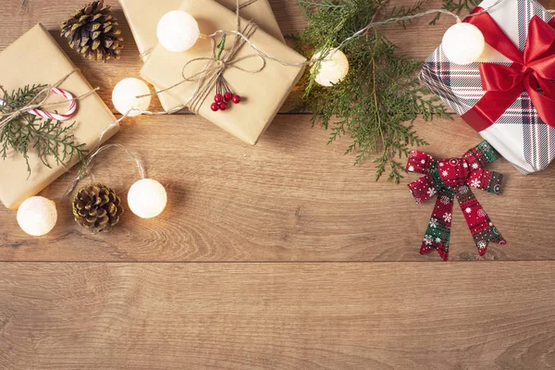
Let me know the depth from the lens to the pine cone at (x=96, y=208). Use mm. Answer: Around 773 mm.
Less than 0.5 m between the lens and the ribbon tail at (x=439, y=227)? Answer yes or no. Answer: No
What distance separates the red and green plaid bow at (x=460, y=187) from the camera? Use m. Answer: I'd estimate 0.790 m.
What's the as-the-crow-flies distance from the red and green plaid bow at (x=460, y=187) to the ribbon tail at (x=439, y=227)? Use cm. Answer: 4.5 cm or so.
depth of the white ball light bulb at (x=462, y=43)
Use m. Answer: Depth: 0.710 m.
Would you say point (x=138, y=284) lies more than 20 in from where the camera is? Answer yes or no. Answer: Yes
